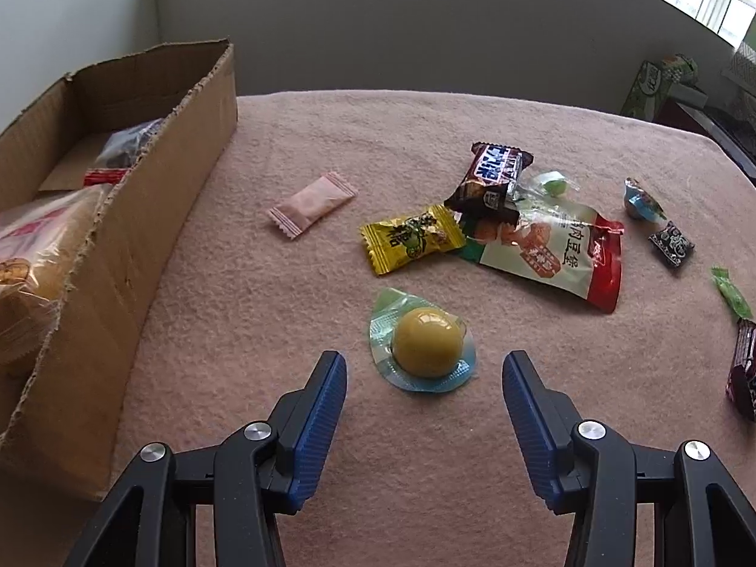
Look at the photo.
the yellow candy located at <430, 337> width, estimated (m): 0.025
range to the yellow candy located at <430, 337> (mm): 131
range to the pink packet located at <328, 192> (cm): 19.0
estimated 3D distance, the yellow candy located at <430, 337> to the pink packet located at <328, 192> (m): 0.101
